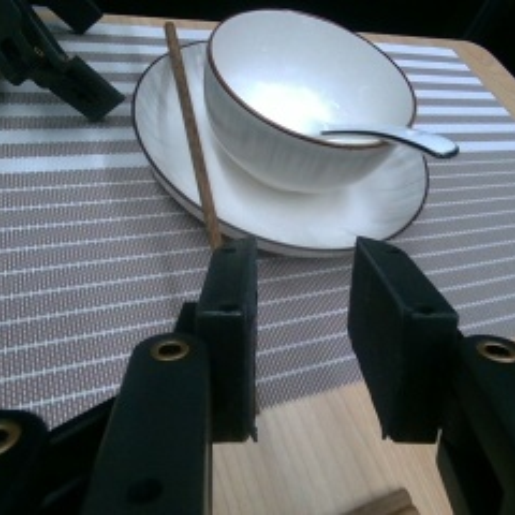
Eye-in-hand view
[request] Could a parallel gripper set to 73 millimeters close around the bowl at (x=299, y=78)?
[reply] No.
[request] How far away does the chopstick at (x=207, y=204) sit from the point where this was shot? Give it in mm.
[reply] ~219 millimeters.
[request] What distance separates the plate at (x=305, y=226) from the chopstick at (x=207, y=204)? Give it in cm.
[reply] ~7.1 centimeters.
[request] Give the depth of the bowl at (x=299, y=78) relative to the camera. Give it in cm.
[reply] ~27.8 centimeters.
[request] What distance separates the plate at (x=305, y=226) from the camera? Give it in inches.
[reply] ~10.5 inches.
